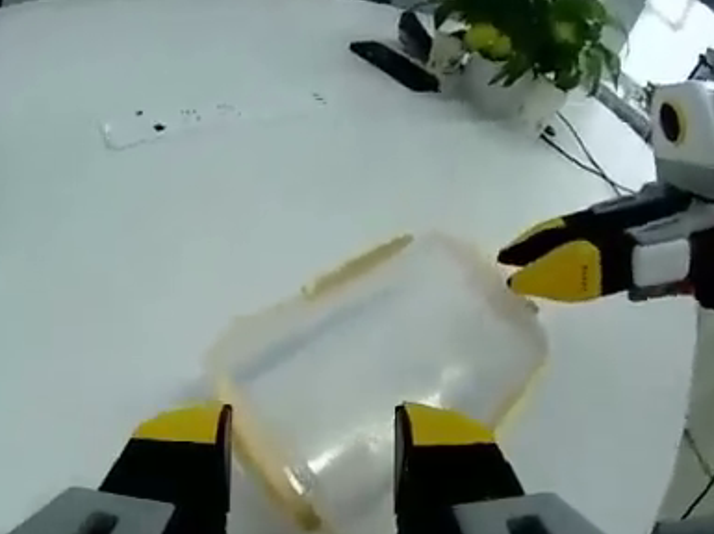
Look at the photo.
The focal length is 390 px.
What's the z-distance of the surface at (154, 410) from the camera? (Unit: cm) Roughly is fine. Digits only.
18
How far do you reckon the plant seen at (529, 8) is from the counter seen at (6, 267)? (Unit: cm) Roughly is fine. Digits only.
71
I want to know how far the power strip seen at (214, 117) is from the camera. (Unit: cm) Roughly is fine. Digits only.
36
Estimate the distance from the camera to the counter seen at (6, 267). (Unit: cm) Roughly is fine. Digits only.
18
